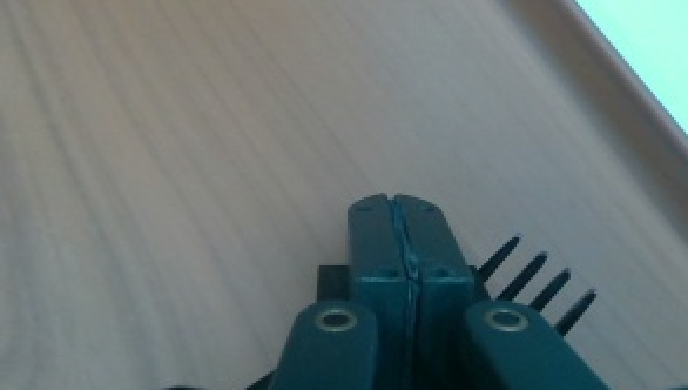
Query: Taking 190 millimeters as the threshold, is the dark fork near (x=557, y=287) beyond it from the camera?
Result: no
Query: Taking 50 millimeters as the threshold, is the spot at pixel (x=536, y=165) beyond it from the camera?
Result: yes
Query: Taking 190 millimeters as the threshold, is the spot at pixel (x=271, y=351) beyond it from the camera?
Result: no
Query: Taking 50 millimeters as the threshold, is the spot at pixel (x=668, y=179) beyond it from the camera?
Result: yes
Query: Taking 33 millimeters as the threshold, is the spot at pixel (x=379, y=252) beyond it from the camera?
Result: yes
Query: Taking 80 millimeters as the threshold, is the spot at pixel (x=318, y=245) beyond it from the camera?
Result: yes
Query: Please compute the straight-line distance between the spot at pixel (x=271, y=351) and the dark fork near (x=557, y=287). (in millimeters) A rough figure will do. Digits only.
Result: 64
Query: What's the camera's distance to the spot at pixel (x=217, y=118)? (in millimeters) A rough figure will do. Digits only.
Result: 123
